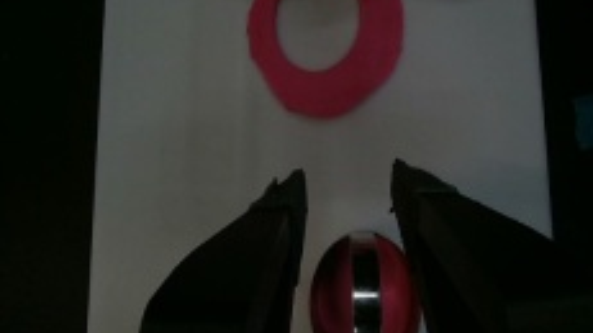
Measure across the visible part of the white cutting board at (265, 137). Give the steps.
True span ≈ 24.9 cm
Edge pixels: (102, 136), (544, 141)
Span in pixels = √((544 - 102)² + (141 - 136)²) = 442 px
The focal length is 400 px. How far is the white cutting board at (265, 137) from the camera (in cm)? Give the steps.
Distance = focal length × true span / span in pixels = 400 × 24.9 / 442 = 22.5 cm
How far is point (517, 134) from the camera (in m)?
0.22
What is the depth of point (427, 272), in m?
0.12
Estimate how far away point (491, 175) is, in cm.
21.7
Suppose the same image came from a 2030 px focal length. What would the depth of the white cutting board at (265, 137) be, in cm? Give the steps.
Distance = focal length × true span / span in pixels = 2030 × 24.9 / 442 = 114.4 cm
